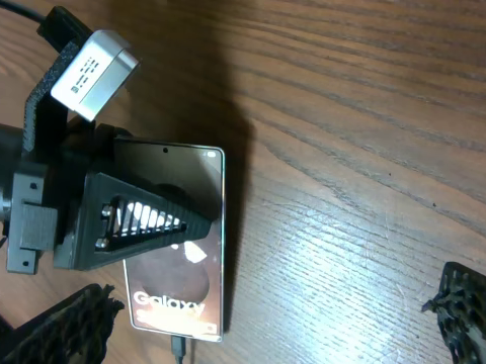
Query: How far forward is the phone at <175, 273>, measured from the fingertips along where the gripper points in inches? Number only.
Result: 4.7
Query: Horizontally speaking, is the phone at <175, 273> right of the tool tip? True or false?
Result: False.
